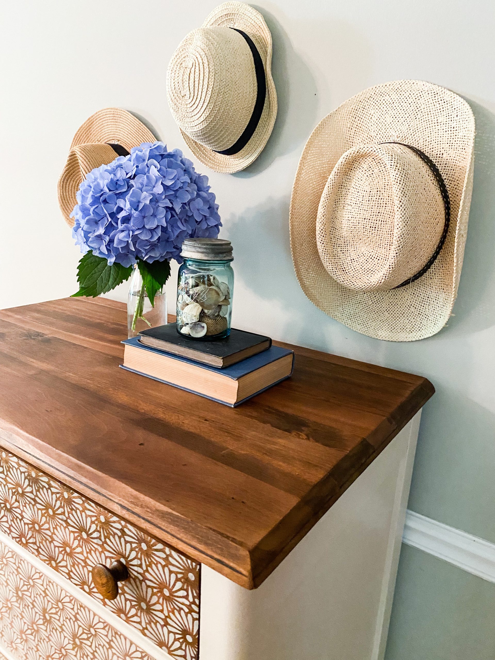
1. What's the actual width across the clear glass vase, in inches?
2.5 inches
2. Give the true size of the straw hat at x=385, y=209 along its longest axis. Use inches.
14.2 inches
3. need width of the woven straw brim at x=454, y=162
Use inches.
10.0 inches
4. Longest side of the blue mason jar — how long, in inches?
5.6 inches
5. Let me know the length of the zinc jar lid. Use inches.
2.7 inches
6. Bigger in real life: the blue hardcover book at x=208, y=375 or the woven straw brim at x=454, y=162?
the woven straw brim
